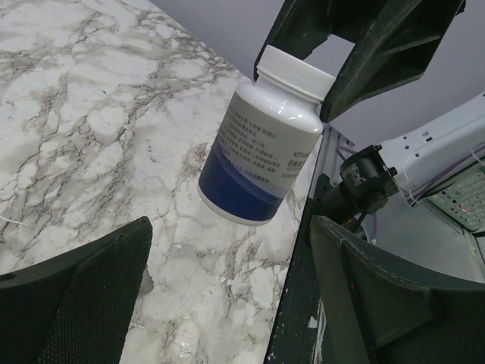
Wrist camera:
Measured left/right from the fingertips, the bottle sits 1.9 centimeters right.
In the left-right direction, the white cap is displaced from the claw by 2.2 centimeters right.
Measured from the camera, the bottle is 13.6 centimeters away.
Counting only the direction the gripper points, the white cap is ahead of the jaw tips by 4.4 centimeters.
